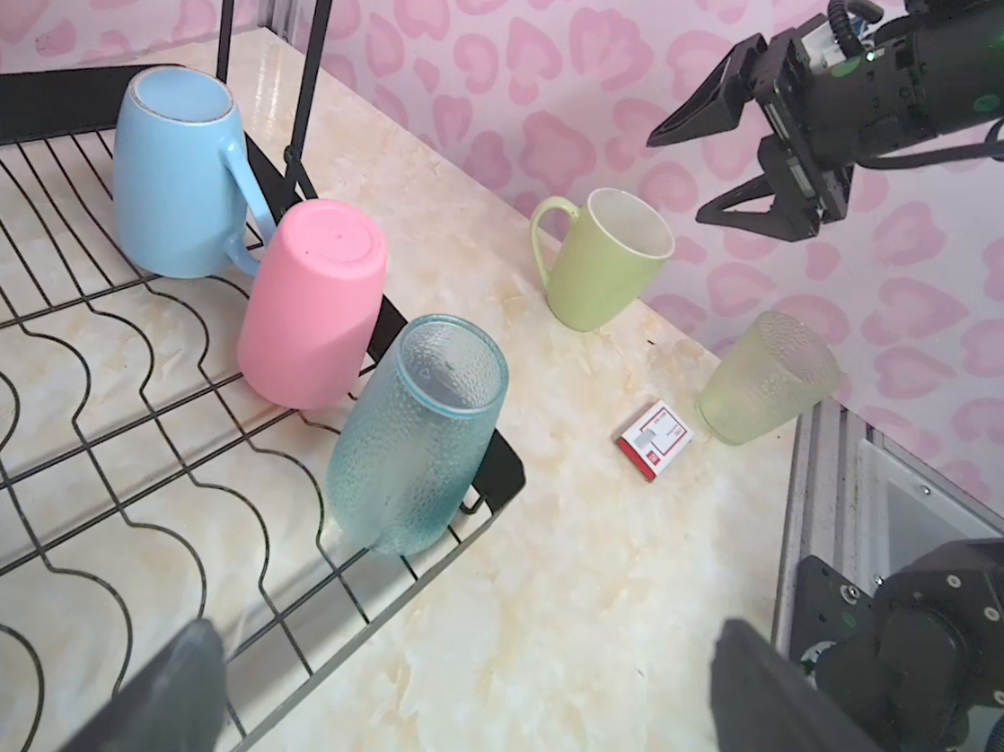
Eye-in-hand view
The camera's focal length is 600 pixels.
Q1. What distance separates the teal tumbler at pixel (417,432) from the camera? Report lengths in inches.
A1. 11.0 inches from the camera.

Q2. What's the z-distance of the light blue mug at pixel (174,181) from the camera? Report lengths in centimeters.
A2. 35.5 centimeters.

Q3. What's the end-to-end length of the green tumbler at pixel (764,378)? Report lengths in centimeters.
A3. Best guess, 11.5 centimeters.

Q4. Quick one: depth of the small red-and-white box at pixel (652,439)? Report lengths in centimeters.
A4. 48.9 centimeters or so.

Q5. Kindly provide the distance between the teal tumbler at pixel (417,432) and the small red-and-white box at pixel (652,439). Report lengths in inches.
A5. Around 10.9 inches, point to point.

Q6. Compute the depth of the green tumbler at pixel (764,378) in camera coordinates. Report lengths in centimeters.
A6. Its depth is about 48.6 centimeters.

